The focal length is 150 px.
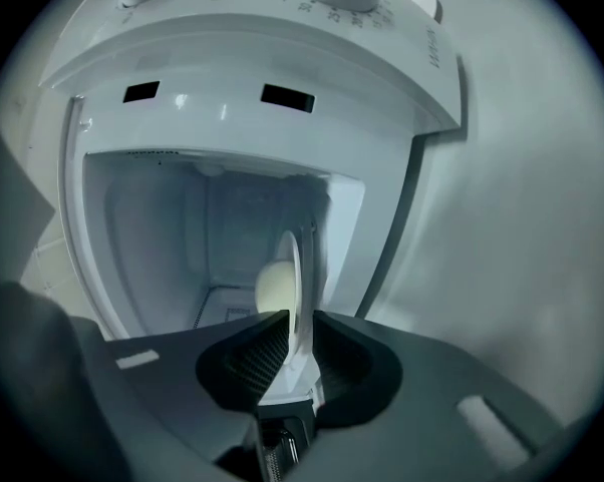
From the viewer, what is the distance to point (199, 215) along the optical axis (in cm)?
28.3

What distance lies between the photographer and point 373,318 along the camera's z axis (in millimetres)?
127

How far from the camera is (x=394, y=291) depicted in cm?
11.0

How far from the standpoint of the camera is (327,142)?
68 millimetres

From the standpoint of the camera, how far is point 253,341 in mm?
64

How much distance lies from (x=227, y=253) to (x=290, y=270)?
0.276 metres

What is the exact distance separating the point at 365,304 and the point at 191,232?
1.083 feet

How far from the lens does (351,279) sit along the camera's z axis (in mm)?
107

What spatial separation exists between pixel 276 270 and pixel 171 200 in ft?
0.670

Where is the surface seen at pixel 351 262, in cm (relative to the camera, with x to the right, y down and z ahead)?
(3.4, 1.5, 10.1)

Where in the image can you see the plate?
[292, 255]

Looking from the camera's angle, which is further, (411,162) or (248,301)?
(248,301)

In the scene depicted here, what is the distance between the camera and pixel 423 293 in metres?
0.086

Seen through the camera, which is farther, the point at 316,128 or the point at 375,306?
the point at 375,306

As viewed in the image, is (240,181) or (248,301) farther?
(248,301)

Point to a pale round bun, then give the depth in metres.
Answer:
(275,285), 0.141 metres

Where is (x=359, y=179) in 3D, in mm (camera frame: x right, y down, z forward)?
(33, -35, 80)

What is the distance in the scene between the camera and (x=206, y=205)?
295 millimetres

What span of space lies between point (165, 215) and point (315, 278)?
0.232 m
